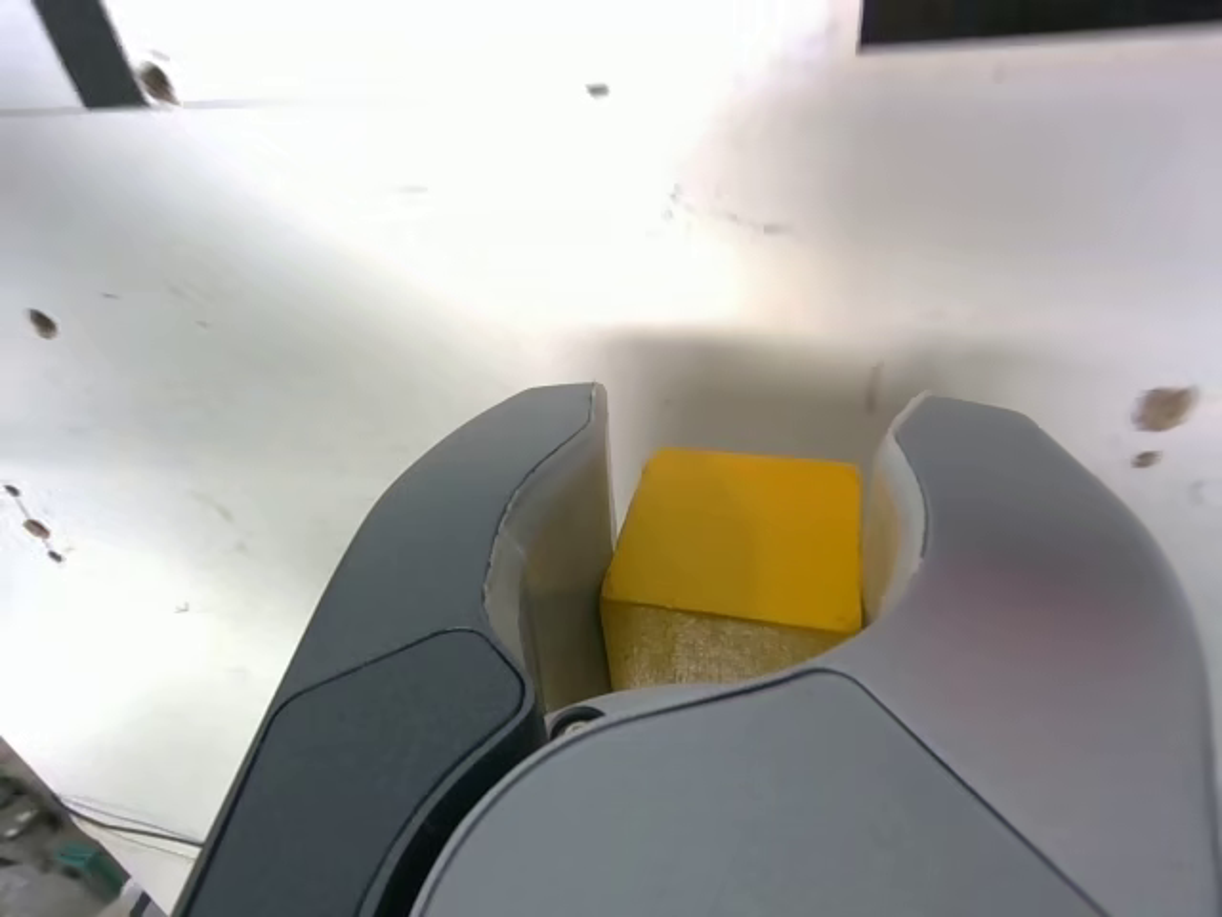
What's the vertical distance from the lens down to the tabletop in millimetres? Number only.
169
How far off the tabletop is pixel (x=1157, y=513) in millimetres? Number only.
0
